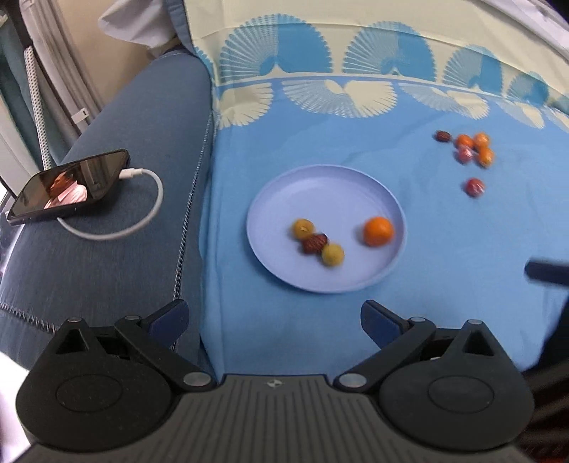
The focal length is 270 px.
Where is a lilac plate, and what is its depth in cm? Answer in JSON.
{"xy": [338, 198], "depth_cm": 36.2}
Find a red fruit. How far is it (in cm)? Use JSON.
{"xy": [475, 187], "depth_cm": 33.1}
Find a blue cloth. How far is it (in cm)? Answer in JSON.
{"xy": [459, 269], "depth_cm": 28.1}
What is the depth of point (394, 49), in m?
0.494
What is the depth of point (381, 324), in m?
0.111
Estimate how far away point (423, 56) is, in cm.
49.7
